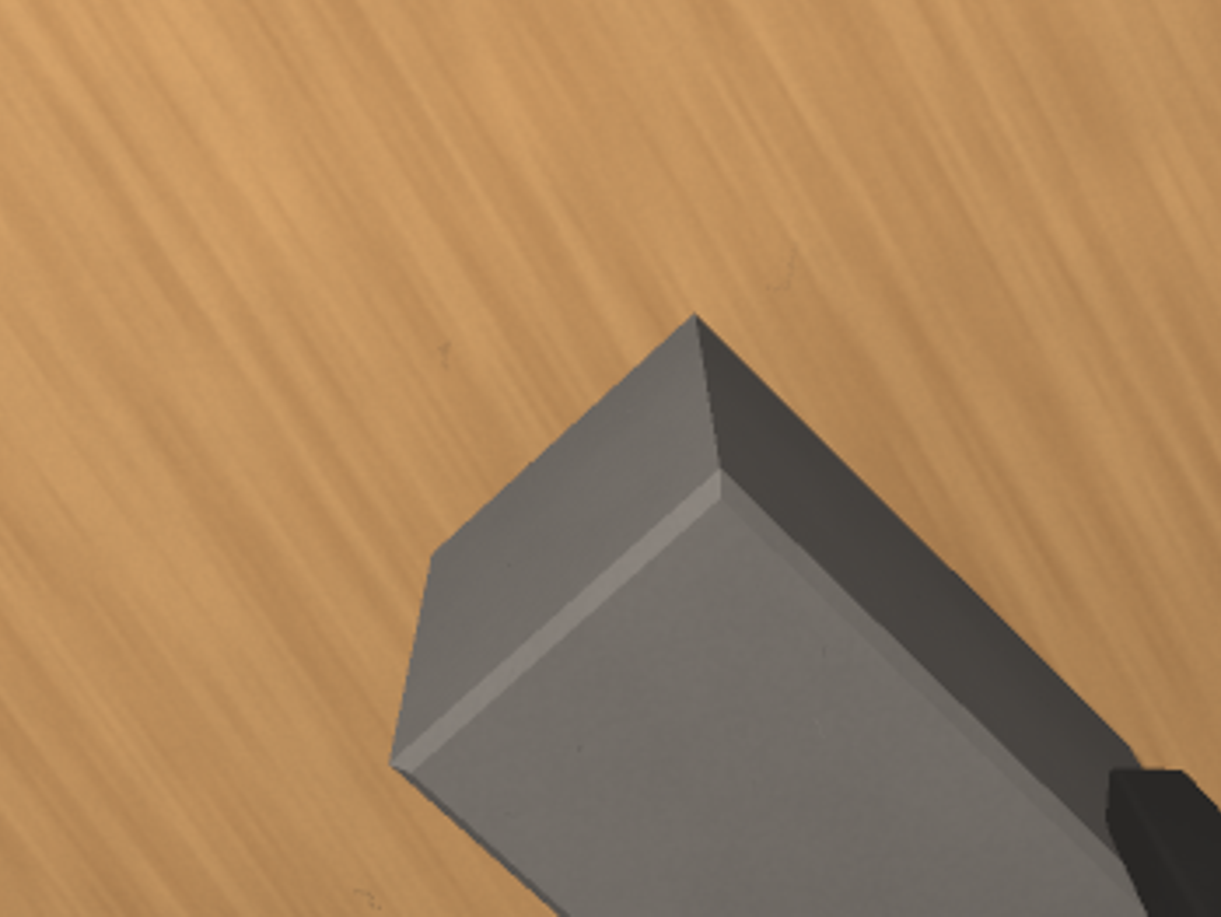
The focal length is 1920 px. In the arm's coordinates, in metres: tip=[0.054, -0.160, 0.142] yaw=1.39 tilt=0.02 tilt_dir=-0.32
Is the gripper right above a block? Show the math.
Block: at (743, 684)
Where the gripper would land: (505, 436)
Error right in the picture ≈ 0.022 m
Error up in the picture ≈ -0.004 m
Picture right, in the arm's axes = (cos(yaw), sin(yaw)) = (cos(1.39), sin(1.39)) = (0.180, 0.984)
Picture up, in the arm's axes = (-sin(yaw), cos(yaw)) = (-0.984, 0.180)
Move = error right × picture right + error up × picture up = 0.022 × (0.180, 0.984) + (-0.004) × (-0.984, 0.180) = (0.008, 0.021) m
New position = tip + move = (0.054, -0.160) + (0.008, 0.021) = (0.062, -0.139) m
Length of the move = √(0.008² + 0.021²) = 0.022 m
Lined up (within 0.02 m)? 0.022 ≥ 0.02, so no
